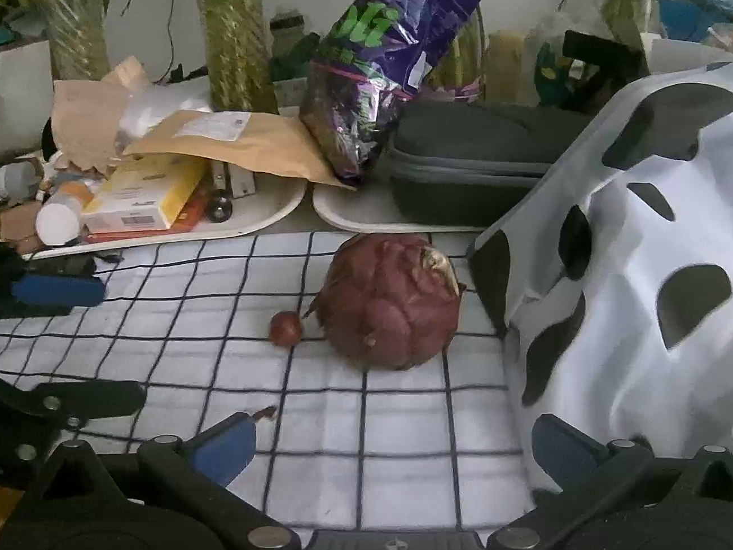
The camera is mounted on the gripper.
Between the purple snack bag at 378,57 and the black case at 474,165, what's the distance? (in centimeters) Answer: around 13.2 centimeters
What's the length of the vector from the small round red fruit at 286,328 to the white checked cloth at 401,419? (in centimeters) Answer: around 8.6 centimeters
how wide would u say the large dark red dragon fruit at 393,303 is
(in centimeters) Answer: around 7.4 centimeters
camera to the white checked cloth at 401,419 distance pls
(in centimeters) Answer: around 22.0 centimeters
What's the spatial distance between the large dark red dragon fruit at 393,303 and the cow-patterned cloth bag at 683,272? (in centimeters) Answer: around 14.8 centimeters
